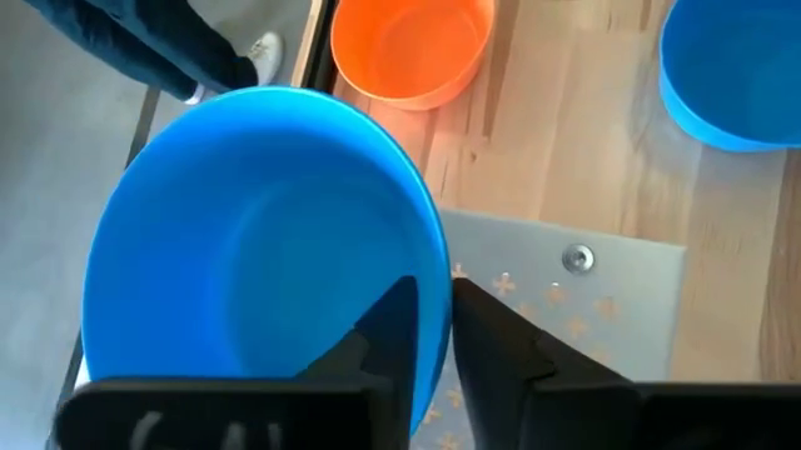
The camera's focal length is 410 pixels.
Would the gripper's fingertips pass the blue bowl at pixel column 270, row 219 on a forward move of 9cm?
1) No 2) Yes
=> 2
In this image, should the gripper shift left or right to widen the gap between itself and the blue bowl at pixel column 270, row 219?
1) right 2) left
=> 1
Tell me whether the orange bowl at pixel column 407, row 43 is left or right of the blue bowl at pixel column 270, row 219 in the image.
1) right 2) left
=> 1
After the gripper moves 60cm in its pointing direction, are the fingertips short of the point level with the orange bowl at pixel column 407, row 43?
1) No 2) Yes
=> 1
In the wrist camera image, which vertical direction is the blue bowl at pixel column 270, row 219 from the orange bowl at pixel column 407, row 43? Select down or up.
1) up 2) down
=> 2
